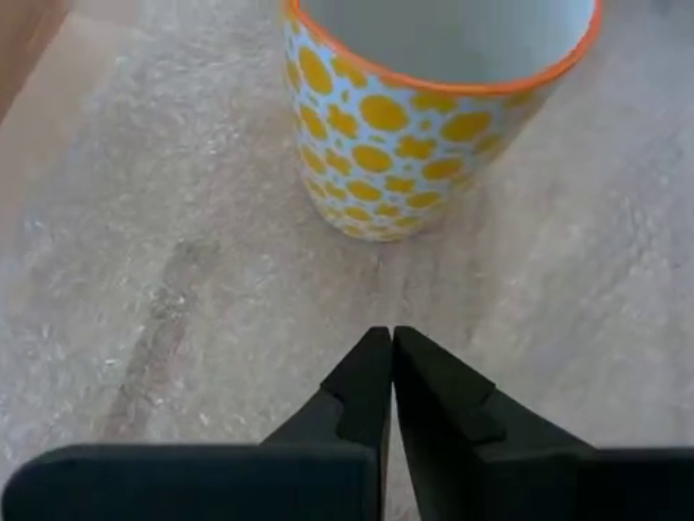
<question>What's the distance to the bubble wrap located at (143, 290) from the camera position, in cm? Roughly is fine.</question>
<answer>Roughly 19 cm from the viewpoint.</answer>
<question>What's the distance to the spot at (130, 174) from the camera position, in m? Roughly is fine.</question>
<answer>Roughly 0.21 m from the viewpoint.</answer>
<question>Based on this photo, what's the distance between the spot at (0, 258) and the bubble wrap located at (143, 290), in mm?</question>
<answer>About 60 mm, straight-line.</answer>
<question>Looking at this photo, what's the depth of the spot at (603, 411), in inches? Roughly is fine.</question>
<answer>Close to 8 in.</answer>
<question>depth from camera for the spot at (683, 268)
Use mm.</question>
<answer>222 mm, roughly.</answer>
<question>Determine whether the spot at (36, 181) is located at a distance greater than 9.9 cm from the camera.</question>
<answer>Yes.</answer>
